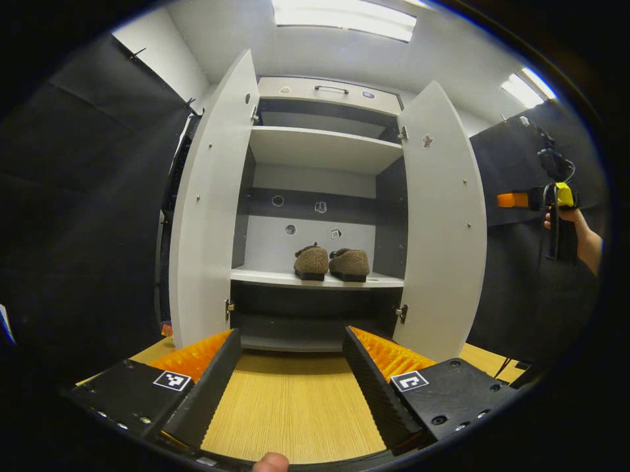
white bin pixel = not in the image
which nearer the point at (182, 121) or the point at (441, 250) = the point at (441, 250)
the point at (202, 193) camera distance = 11 inches
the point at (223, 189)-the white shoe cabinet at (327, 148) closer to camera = the point at (223, 189)
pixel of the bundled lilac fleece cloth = not in frame
